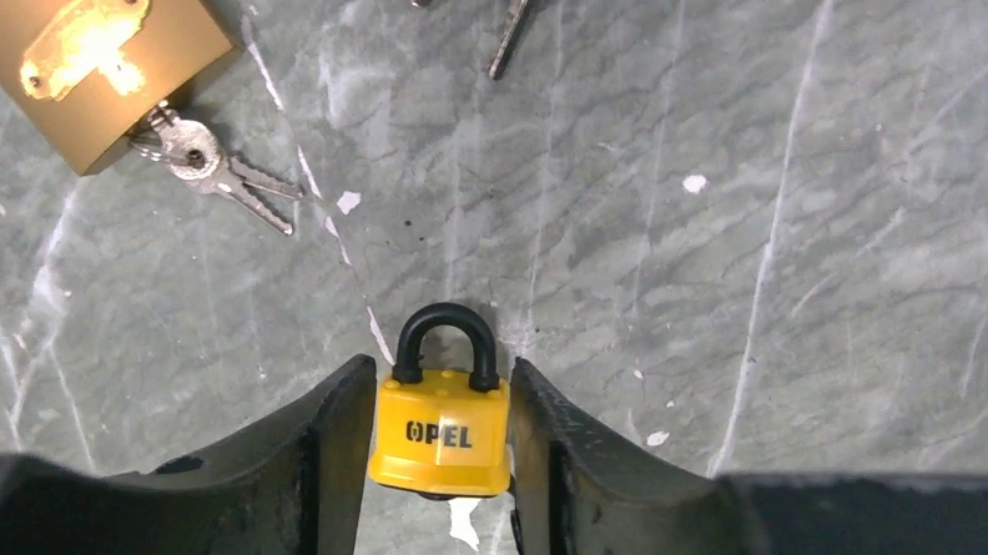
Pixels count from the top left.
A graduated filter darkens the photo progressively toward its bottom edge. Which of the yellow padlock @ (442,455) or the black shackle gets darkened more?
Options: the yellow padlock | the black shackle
the yellow padlock
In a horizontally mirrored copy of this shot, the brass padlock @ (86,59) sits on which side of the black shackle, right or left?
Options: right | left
right
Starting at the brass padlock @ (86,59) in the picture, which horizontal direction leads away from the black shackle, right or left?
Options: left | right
left
